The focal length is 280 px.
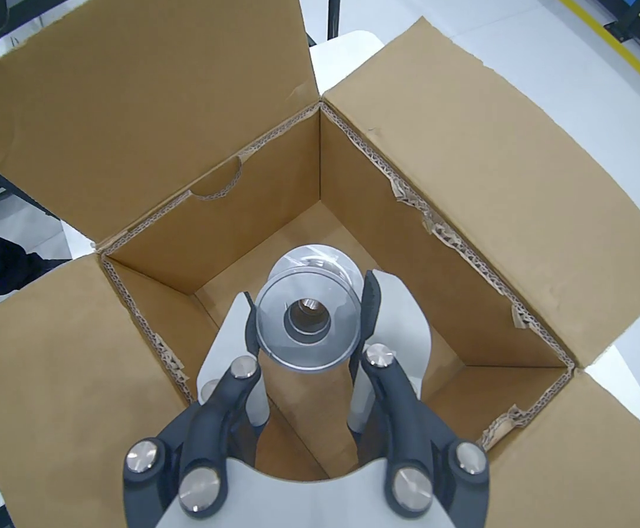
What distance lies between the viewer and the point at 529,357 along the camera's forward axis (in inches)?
8.73

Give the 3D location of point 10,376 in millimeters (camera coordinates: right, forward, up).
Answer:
(-210, 173, -75)

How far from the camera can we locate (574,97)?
1273mm

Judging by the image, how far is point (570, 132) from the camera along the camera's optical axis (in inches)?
47.76

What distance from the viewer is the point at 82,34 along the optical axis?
0.454ft

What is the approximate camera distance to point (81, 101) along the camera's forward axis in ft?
0.519

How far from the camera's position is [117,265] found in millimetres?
235

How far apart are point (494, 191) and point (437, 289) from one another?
11.2 centimetres

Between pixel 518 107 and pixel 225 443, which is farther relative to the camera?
pixel 518 107

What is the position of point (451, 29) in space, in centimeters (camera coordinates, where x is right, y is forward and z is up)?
(64.9, 140.4, 116.0)

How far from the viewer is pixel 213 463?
0.059m

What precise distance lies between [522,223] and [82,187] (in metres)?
0.322

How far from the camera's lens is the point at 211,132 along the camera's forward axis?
0.735 ft

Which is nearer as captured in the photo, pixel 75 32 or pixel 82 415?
pixel 75 32

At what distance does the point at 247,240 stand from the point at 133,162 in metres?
0.168

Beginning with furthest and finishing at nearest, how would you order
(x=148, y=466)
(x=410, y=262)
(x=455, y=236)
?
(x=410, y=262) > (x=455, y=236) > (x=148, y=466)

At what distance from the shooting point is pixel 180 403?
0.177m

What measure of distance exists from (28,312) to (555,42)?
217.7cm

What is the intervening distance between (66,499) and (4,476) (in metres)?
0.046

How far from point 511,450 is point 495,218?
0.543 feet

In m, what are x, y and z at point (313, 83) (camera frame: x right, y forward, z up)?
(-0.007, 0.246, 0.152)

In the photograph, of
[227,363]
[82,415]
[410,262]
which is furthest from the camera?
[410,262]

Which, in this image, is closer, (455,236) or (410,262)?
(455,236)
